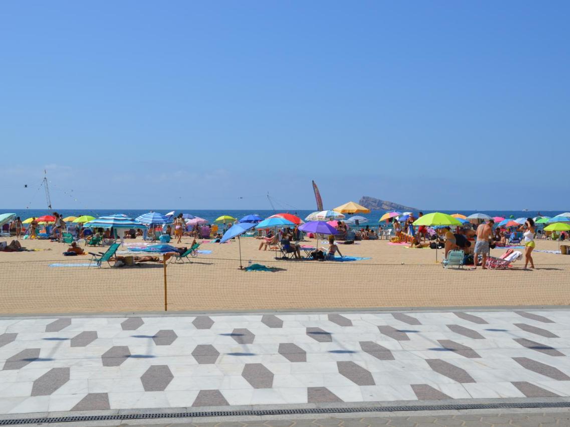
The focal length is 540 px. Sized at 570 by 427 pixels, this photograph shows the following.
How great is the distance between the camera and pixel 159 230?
29780 mm

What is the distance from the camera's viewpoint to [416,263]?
1620 centimetres

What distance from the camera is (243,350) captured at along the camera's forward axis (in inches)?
222

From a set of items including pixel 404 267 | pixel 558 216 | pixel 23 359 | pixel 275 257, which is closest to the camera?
pixel 23 359

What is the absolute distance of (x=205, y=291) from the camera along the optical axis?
10293 millimetres

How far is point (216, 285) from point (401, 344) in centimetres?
601

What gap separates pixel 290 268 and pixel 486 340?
889 cm

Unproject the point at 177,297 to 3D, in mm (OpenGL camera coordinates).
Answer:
(-1864, -1459, -9449)

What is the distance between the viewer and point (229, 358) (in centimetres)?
538

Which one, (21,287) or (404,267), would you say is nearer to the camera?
(21,287)

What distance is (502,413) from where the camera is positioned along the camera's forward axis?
407 centimetres

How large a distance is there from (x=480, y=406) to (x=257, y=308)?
179 inches

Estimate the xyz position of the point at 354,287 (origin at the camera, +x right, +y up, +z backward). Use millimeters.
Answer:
(1399, -1489, -10870)

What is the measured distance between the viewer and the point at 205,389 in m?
4.59

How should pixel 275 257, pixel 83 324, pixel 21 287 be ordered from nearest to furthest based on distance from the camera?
pixel 83 324 → pixel 21 287 → pixel 275 257

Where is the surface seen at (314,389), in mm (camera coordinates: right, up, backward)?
(250, -1481, -4581)

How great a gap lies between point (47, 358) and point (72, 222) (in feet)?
89.1

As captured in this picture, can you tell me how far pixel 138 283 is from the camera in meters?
11.5

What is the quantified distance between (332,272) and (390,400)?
30.1 feet

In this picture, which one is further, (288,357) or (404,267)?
(404,267)

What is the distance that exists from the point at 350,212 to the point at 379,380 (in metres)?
22.8

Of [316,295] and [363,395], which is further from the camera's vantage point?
[316,295]

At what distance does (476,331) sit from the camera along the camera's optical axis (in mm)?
6351
